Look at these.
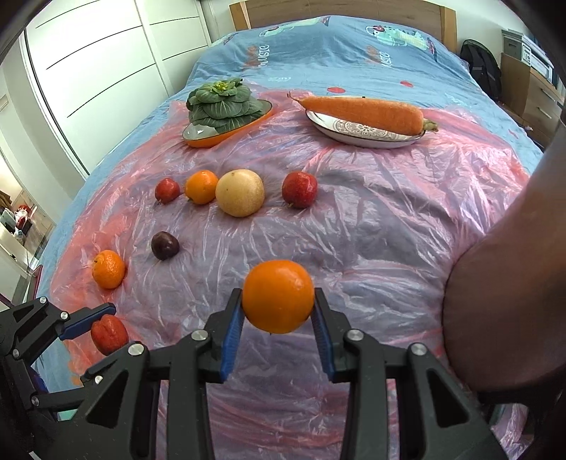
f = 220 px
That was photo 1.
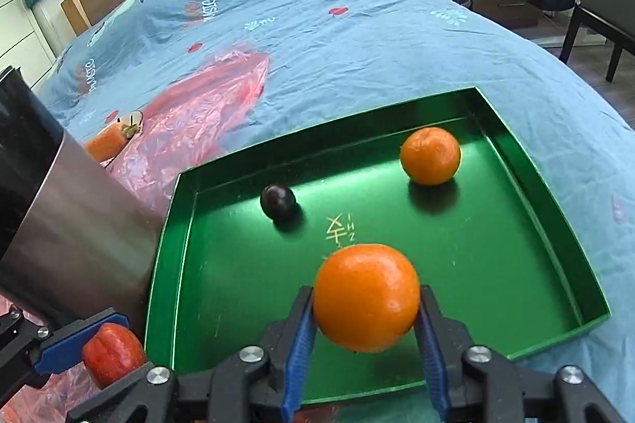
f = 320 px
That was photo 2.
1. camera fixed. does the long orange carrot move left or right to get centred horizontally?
Right
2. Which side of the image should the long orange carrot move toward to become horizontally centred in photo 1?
Left
